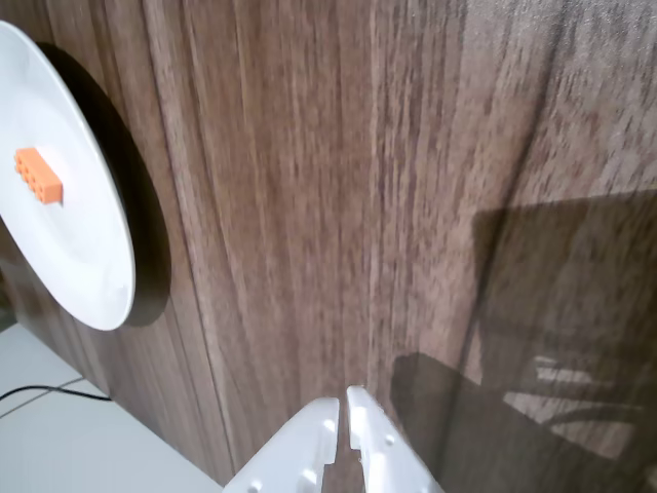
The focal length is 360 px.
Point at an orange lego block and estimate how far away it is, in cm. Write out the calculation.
Location: (42, 180)
Endpoints: (27, 184), (49, 167)
Size in the image = √((49 − 27)² + (184 − 167)²) = 28 px
Actual size ≈ 1.6 cm
Distance from the camera = focal length × actual size / size in the image = 360 × 1.6 / 28 = 20.6 cm
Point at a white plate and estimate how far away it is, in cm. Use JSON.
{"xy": [74, 241], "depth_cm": 23.7}
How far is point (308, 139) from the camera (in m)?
0.120
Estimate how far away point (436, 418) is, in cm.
13.2
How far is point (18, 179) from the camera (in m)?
0.234
